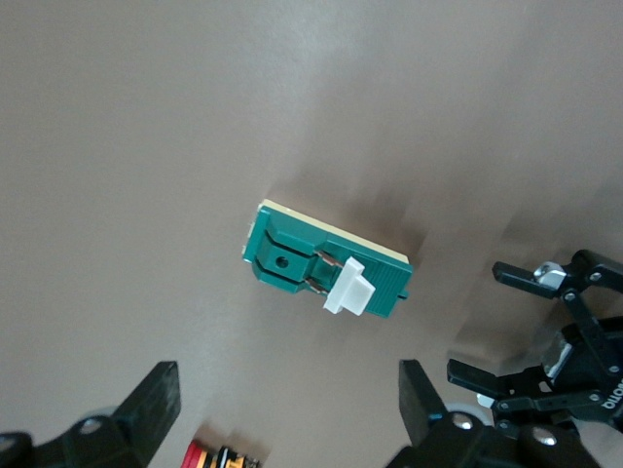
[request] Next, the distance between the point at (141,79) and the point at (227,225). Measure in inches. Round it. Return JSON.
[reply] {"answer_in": 5}
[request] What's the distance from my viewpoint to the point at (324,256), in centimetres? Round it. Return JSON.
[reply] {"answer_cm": 25}
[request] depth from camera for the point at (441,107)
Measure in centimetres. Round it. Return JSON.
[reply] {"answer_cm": 25}
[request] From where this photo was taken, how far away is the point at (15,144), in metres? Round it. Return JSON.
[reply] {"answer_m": 0.29}
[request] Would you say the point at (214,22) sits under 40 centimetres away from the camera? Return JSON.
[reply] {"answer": true}
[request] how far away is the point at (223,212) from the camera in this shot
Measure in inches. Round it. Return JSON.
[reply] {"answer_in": 11}
